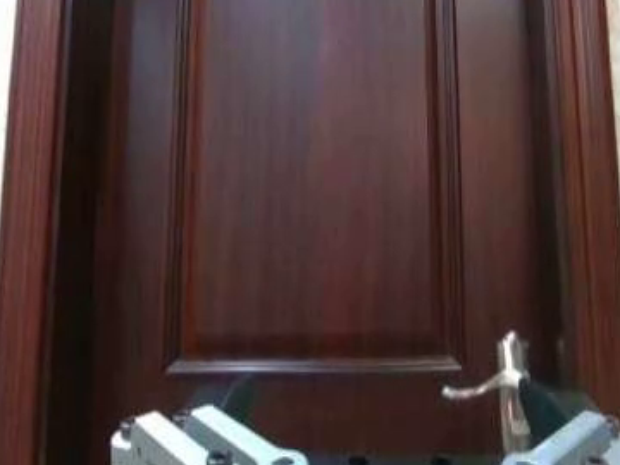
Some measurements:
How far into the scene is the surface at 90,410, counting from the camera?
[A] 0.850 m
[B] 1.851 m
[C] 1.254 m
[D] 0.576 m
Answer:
[A]
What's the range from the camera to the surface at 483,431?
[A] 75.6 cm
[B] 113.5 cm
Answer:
[A]
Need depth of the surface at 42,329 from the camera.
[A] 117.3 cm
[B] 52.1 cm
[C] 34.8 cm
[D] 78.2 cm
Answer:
[D]
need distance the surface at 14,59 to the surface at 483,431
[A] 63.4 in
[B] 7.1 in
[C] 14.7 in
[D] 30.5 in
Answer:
[D]
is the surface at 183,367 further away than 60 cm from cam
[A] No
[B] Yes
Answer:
[B]
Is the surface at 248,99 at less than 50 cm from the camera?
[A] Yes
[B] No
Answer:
[B]
